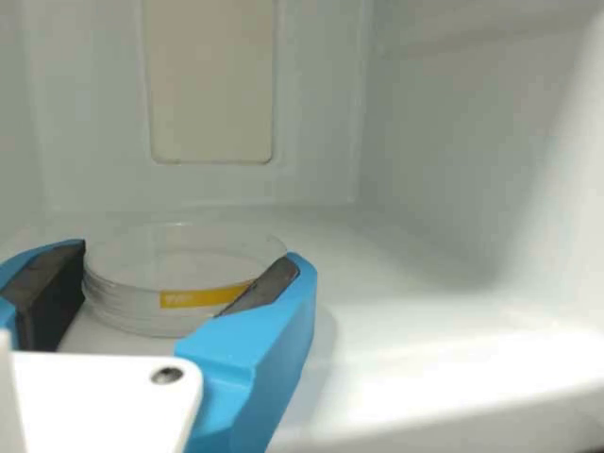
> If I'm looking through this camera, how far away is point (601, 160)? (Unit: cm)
16.3
